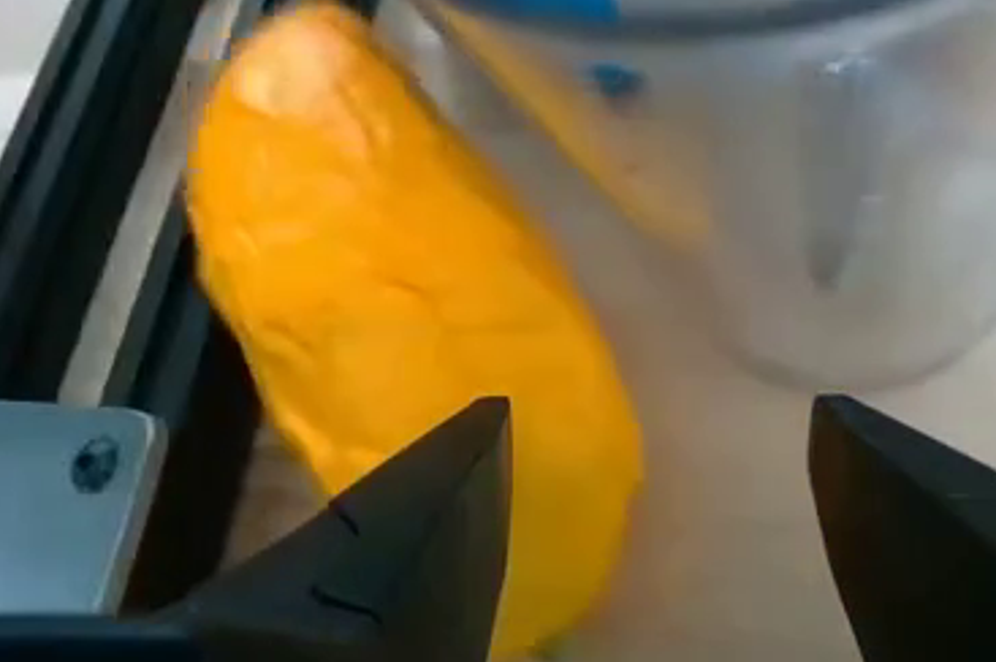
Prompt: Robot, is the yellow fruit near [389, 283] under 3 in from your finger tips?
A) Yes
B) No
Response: A) Yes

